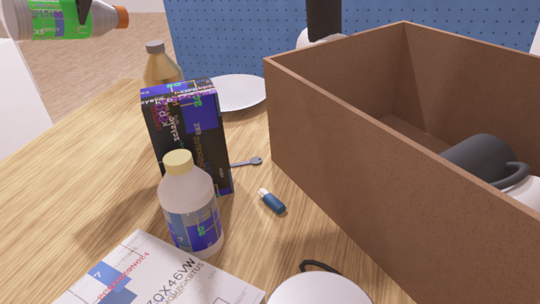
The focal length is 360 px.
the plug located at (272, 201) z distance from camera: 48.4 centimetres
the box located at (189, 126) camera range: 44.5 centimetres
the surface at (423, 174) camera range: 29.5 centimetres
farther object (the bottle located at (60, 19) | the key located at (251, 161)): the key
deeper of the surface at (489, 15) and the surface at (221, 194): the surface at (489, 15)
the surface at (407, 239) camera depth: 34.2 centimetres
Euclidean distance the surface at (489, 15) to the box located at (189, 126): 79.8 centimetres
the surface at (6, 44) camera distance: 143.9 centimetres
